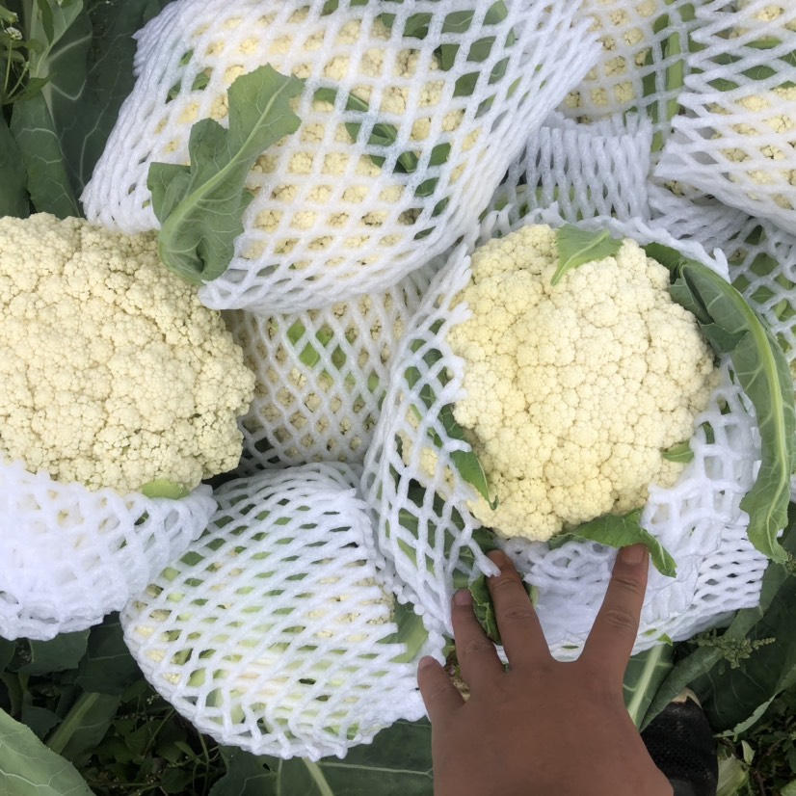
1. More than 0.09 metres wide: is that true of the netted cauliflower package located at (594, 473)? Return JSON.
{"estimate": true}
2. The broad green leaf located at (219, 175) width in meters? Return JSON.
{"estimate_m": 0.048}
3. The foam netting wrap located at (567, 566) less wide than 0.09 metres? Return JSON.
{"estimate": false}
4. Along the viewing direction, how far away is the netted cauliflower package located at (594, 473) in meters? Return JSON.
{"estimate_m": 0.557}
